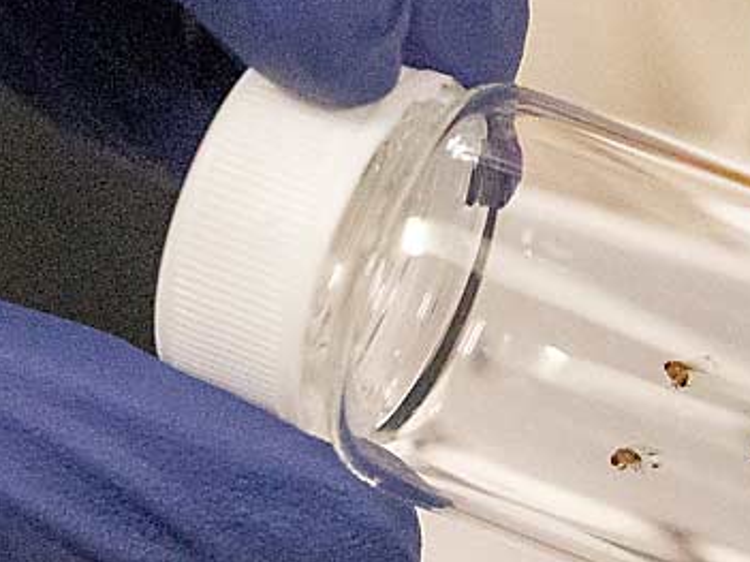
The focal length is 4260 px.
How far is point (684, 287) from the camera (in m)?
0.277
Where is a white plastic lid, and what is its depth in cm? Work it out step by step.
Position in the image: (266, 233)
Edge pixels: (201, 379), (407, 71)
Apparent size = sqrt((407 - 201)**2 + (379 - 71)**2) = 371 px
Physical size ~ 2.2 cm
Distance = focal length * physical size / apparent size = 4260 * 2.2 / 371 = 25.3 cm
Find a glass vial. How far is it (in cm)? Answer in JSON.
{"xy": [672, 372], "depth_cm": 27.3}
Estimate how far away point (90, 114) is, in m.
0.271
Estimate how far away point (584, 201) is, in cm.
28.0
